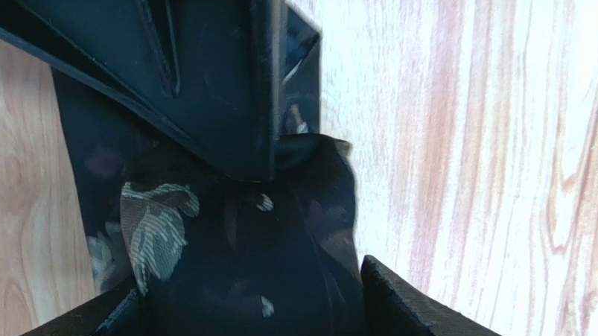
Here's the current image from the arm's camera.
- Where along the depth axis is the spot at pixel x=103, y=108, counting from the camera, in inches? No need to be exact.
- 6 in
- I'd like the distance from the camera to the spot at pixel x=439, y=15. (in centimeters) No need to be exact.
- 16 cm
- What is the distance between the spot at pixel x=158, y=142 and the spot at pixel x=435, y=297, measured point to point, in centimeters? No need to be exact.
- 11 cm
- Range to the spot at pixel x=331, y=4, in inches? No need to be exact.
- 6 in
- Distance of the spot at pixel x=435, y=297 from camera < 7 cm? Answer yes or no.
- no
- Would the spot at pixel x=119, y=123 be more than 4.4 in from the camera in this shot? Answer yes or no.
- yes
